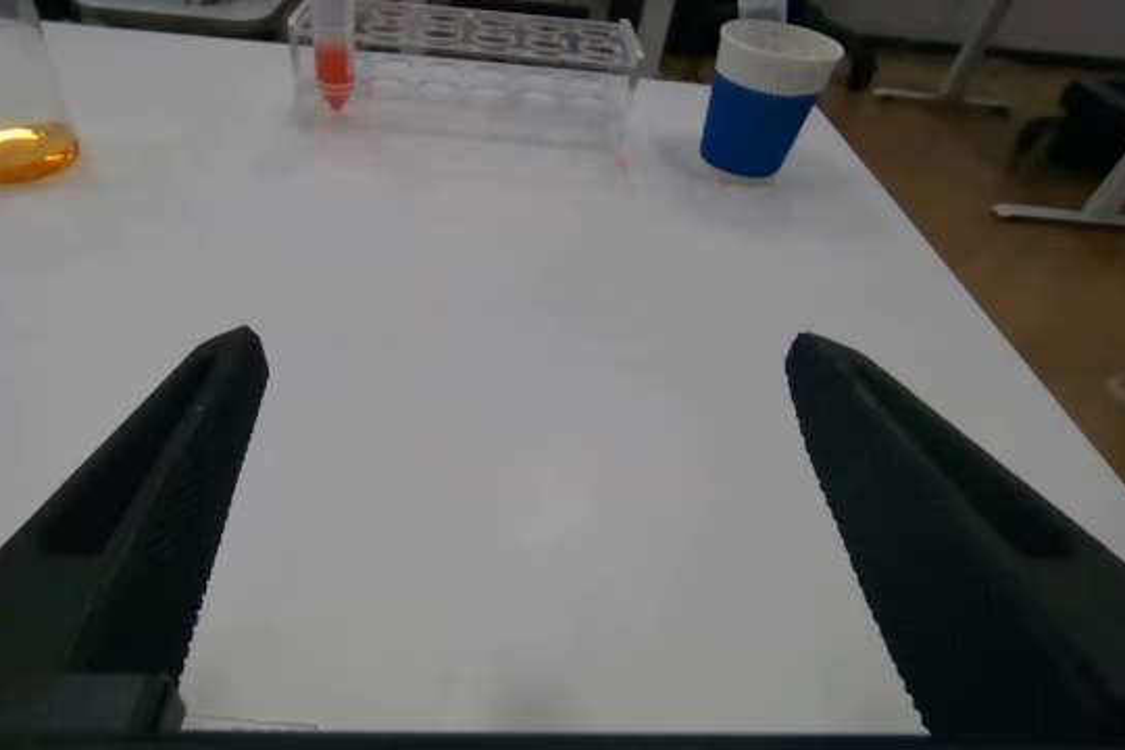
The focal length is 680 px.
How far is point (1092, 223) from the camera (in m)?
2.006
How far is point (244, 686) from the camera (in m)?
0.213
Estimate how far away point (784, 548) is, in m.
0.266
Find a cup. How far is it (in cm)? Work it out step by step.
Position in the image: (780, 59)
Edges: (710, 90), (809, 108)
Size in the image = √((809 - 710)² + (108 - 90)²) = 101 px
Physical size ≈ 6.4 cm
Distance from the camera = focal length · physical size / size in the image = 680 · 6.4 / 101 = 43.1 cm
